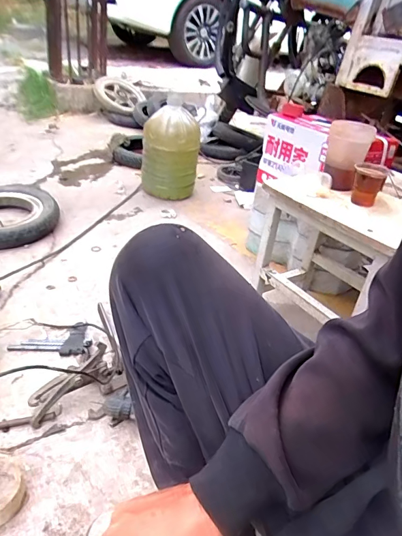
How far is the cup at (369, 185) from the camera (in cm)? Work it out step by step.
Edges: (373, 164), (365, 207)
True size ~ 8.9 cm
Apparent size = sqrt((373 - 365)**2 + (207 - 164)**2) = 44 px
Focal length ~ 390 px
Depth = focal length * true size / apparent size = 390 * 8.9 / 44 = 78.9 cm
